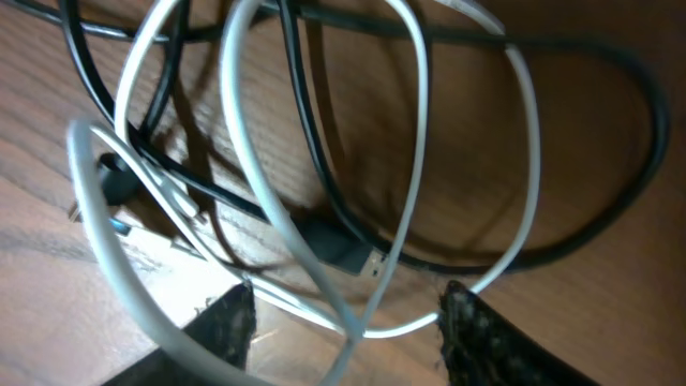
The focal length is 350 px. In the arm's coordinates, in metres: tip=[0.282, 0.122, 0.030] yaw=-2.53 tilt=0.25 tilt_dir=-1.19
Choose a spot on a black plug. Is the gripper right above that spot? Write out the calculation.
Black plug: at (120, 182)
Spot straight below the gripper: (334, 263)
Offset right in the picture ≈ -0.075 m
Offset up in the picture ≈ 0.032 m
Picture right, in the arm's axes = (cos(yaw), sin(yaw)) = (cos(-2.53), sin(-2.53)) = (-0.819, -0.574)
Picture up, in the arm's axes = (-sin(yaw), cos(yaw)) = (0.574, -0.819)
Move = offset right × picture right + offset up × picture up = -0.075 × (-0.819, -0.574) + 0.032 × (0.574, -0.819) = (0.080, 0.017) m
Target = tip + move = (0.282, 0.122) + (0.080, 0.017) = (0.362, 0.139) m
Distance to move = √(0.080² + 0.017²) = 0.082 m
Lined up (within 0.02 m)? 0.082 ≥ 0.02, so no
